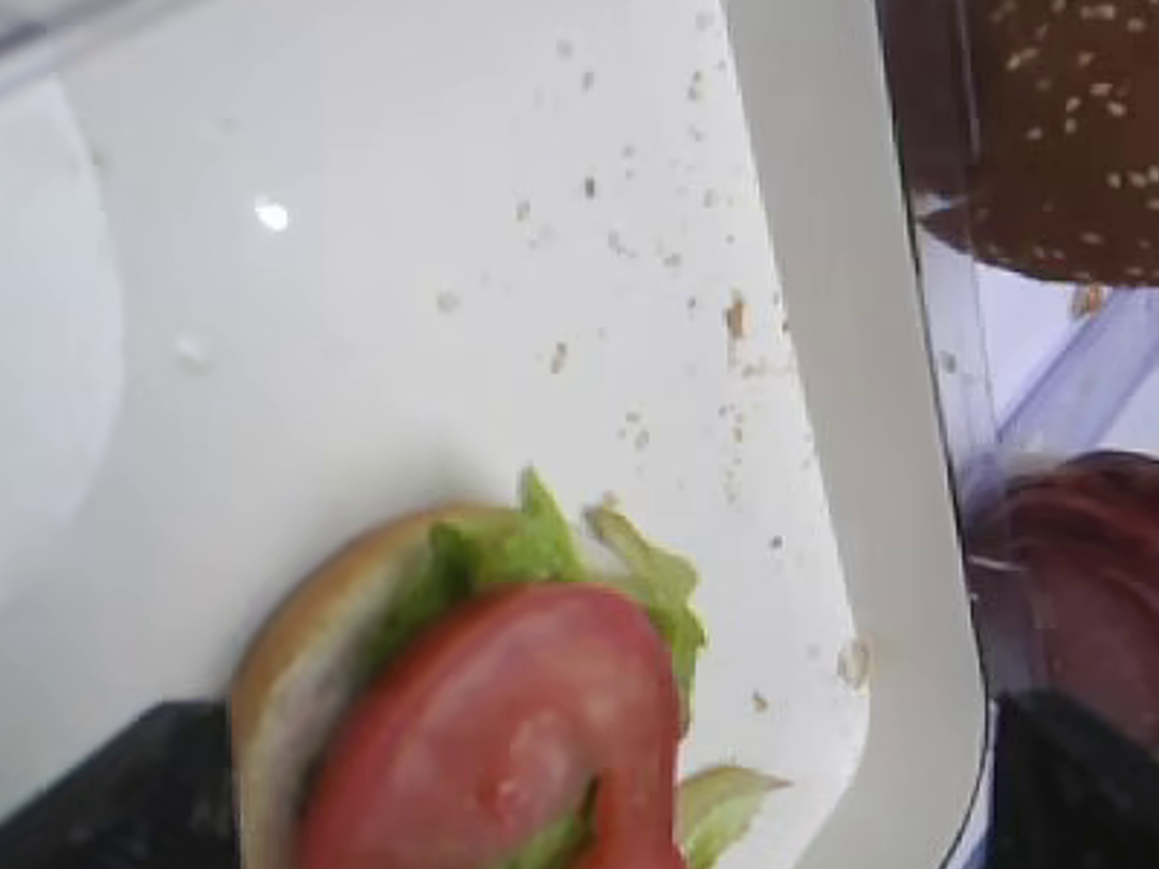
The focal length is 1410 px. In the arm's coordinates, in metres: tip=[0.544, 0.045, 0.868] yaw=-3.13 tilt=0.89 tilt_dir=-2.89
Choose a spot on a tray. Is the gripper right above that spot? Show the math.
Tray: pixel (401, 224)
Going straight down, the gripper lands at: (122, 632)
Gap right in the picture: about 0.044 m
Gap up in the picture: about 0.047 m
Picture right, in the arm's axes = (cos(yaw), sin(yaw)) = (cos(-3.13), sin(-3.13)) = (-1.000, -0.012)
Picture up, in the arm's axes = (-sin(yaw), cos(yaw)) = (0.012, -1.000)
Move = gap right * picture right + gap up * picture up = 0.044 * (-1.000, -0.012) + 0.047 * (0.012, -1.000) = (-0.043, -0.048) m
Goal = tip + move = (0.544, 0.045) + (-0.043, -0.048) = (0.501, -0.003) m
Distance to move = sqrt((-0.043)^2 + (-0.048)^2) = 0.064 m
Lined up (within 0.02 m)? 0.064 >= 0.02, so no
